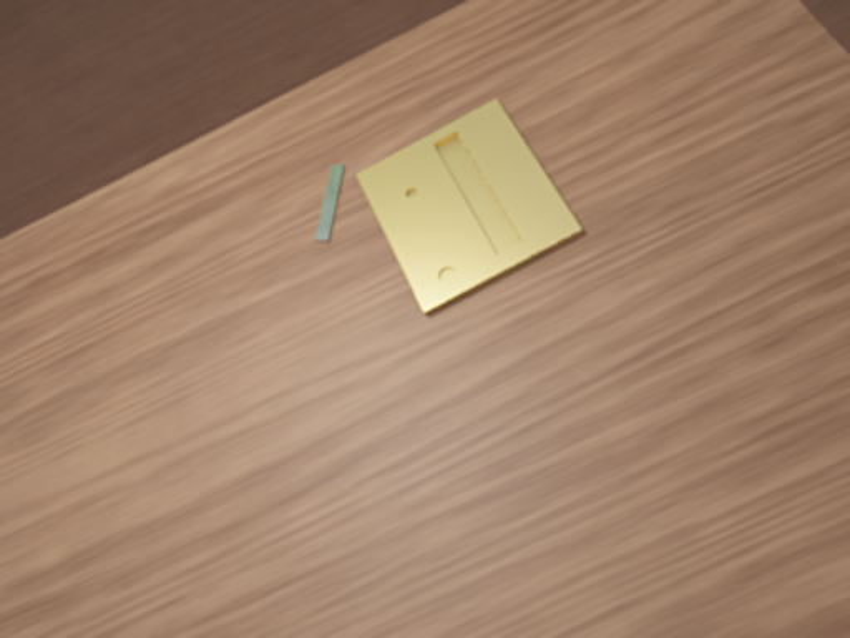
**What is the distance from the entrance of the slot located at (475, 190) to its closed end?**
approx. 0.7 cm

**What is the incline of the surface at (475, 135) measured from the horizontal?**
approx. 0 deg

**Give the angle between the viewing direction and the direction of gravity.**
approx. 27 deg

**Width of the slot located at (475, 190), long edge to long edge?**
approx. 2.0 cm

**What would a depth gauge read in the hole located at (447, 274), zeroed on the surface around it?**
approx. 0.3 cm

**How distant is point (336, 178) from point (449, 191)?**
approx. 9.4 cm

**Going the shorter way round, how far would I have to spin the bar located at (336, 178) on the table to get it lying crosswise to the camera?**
approx. 82 deg

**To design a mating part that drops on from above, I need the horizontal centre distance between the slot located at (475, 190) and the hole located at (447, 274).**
approx. 6.7 cm

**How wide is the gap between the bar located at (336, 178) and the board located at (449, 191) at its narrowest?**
approx. 1.4 cm

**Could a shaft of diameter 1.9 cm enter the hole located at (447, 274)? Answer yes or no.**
no

